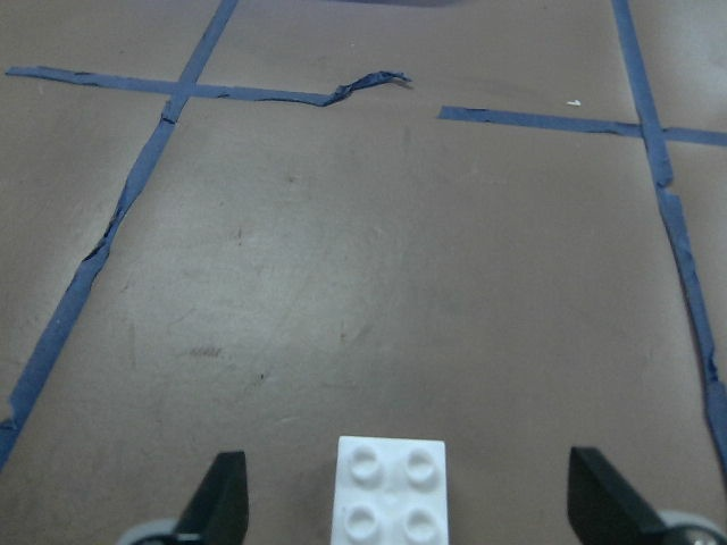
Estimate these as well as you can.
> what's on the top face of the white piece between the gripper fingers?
raised round studs
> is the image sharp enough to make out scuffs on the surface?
Yes, it's a little soft but the scuffs are still visible.
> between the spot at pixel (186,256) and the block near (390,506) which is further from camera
The spot at pixel (186,256).
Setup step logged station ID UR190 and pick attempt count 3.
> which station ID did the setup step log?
UR190
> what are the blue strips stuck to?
the brownish-grey flat surface
